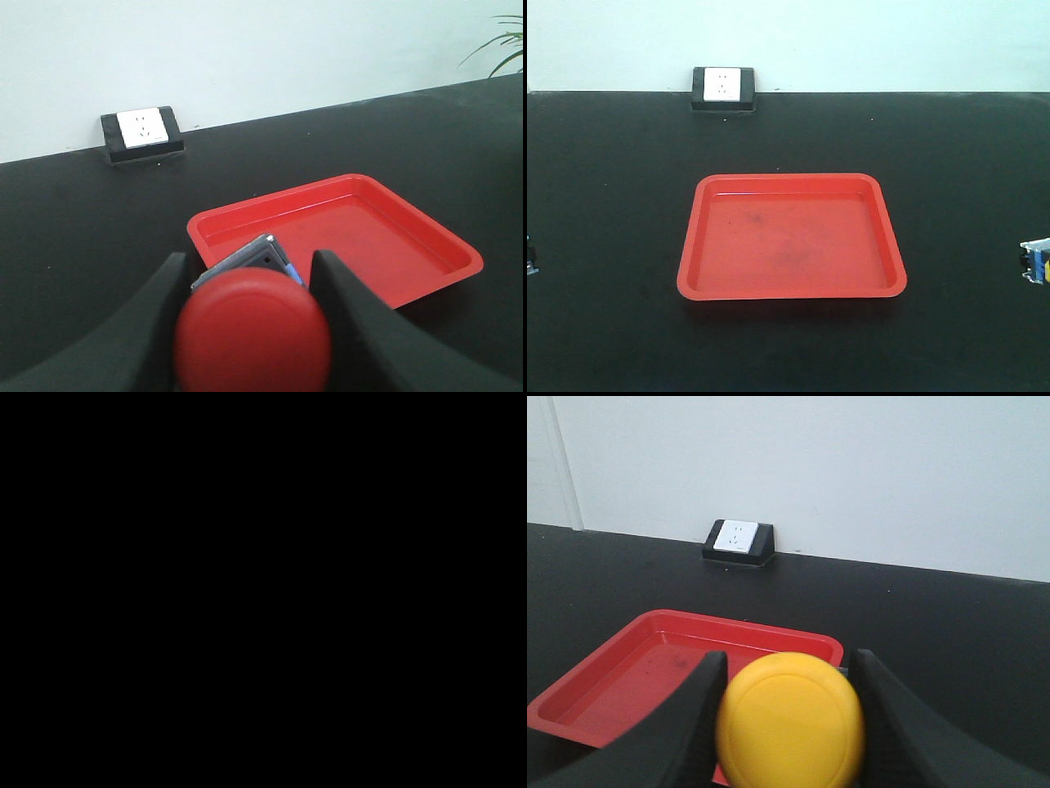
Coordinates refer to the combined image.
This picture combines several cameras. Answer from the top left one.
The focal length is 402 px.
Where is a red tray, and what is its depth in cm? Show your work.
Position in the image: (458, 255)
Edge pixels: (222, 207), (483, 264)
Apparent span = sqrt((483 - 222)^2 + (264 - 207)^2) = 267 px
Physical span ≈ 35.7 cm
Depth = focal length * physical span / apparent span = 402 * 35.7 / 267 = 53.8 cm
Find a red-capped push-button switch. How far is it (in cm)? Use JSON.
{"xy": [251, 331], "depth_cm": 8.0}
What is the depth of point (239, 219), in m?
0.614
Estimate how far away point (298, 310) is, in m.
0.085
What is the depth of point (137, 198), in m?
0.693
